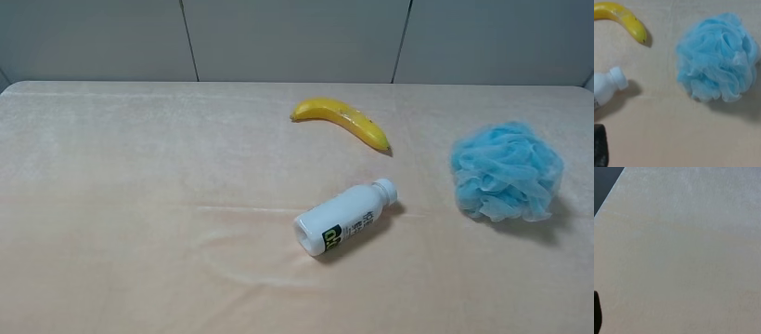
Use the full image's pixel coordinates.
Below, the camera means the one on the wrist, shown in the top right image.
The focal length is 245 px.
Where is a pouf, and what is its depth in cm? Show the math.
Position in the image: (719, 57)
Edges: (683, 85), (751, 36)
Span in the image = √((751 − 683)² + (85 − 36)²) = 84 px
True span ≈ 13.3 cm
Depth = focal length × true span ÷ span in the image = 245 × 13.3 ÷ 84 = 38.8 cm
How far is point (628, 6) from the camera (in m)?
0.538
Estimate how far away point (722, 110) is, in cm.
37.6
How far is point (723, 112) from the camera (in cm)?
37.4
